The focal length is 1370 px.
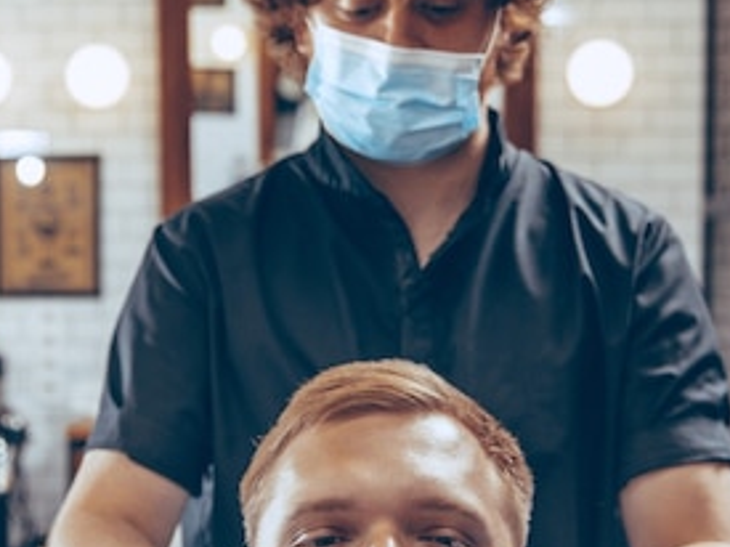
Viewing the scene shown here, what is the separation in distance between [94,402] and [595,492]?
2.77m

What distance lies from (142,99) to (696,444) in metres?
2.93

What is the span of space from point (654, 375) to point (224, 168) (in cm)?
275

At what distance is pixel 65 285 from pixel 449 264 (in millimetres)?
2792

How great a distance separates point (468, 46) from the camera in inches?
60.3

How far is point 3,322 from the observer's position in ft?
13.5

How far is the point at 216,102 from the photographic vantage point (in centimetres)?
406

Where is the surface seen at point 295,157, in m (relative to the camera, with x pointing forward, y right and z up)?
(1.62, -0.08, 0.14)

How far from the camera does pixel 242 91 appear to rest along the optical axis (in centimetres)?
404

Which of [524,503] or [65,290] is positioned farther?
[65,290]

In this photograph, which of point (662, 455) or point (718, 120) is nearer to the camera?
point (662, 455)

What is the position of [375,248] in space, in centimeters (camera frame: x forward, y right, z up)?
(154, 1, 3)

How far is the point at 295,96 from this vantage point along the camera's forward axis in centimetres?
399

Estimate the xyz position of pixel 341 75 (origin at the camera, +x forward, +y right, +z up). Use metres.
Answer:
(1.52, -0.03, 0.22)

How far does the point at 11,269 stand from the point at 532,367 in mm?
2930

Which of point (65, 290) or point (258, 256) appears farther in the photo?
point (65, 290)

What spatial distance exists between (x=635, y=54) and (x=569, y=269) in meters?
2.73

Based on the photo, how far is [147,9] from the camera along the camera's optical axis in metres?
4.09

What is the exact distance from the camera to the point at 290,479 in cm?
125

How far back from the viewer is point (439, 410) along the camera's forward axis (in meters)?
1.29

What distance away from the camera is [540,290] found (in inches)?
59.1
